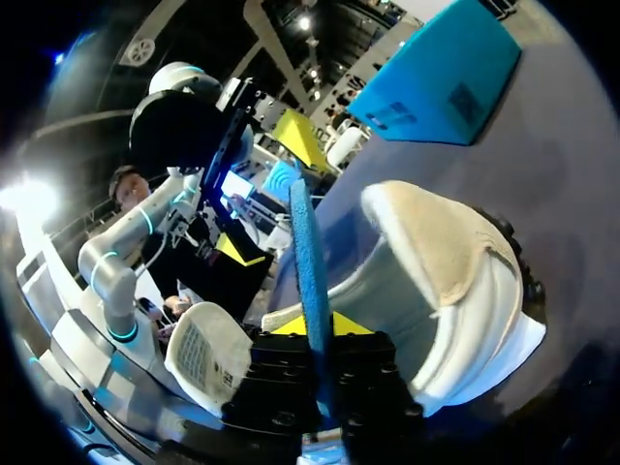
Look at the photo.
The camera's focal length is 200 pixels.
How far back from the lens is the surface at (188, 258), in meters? Roughly 0.749 m.
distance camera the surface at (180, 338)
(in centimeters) The surface at (180, 338) sits about 7.7 cm away.
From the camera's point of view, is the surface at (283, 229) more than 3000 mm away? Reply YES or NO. YES
